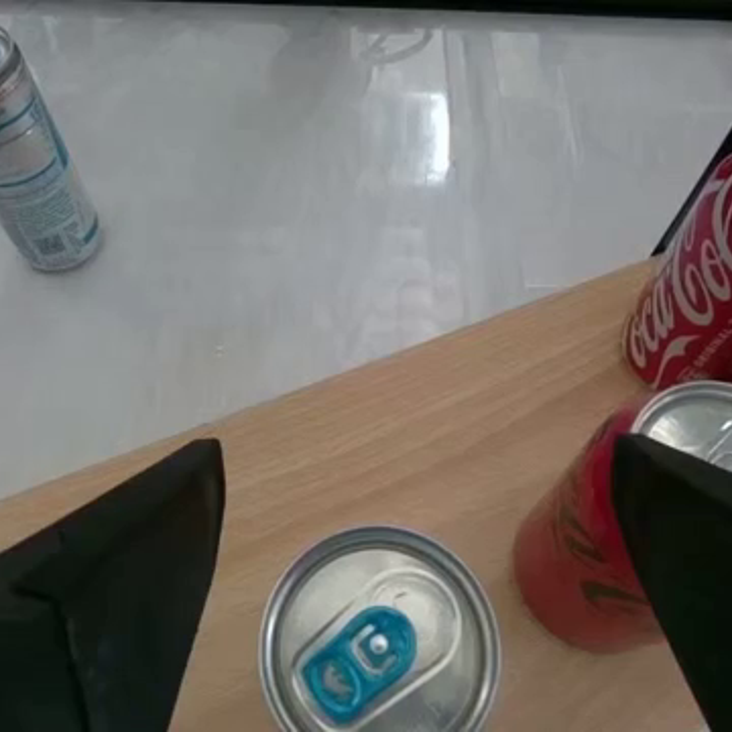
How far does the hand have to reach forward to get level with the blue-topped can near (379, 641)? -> Roughly 0.6 inches ahead of the tips.
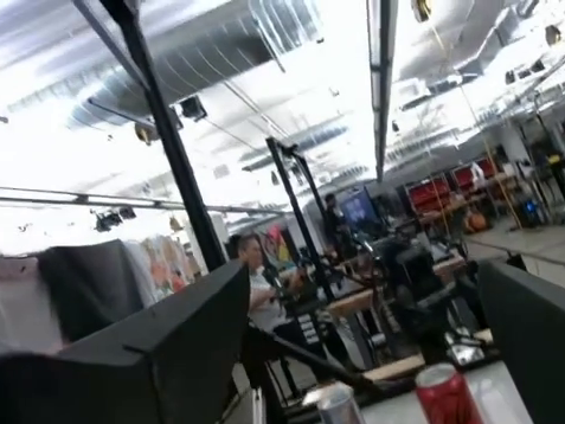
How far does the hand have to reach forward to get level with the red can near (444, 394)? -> Roughly 10.4 inches ahead of the tips.
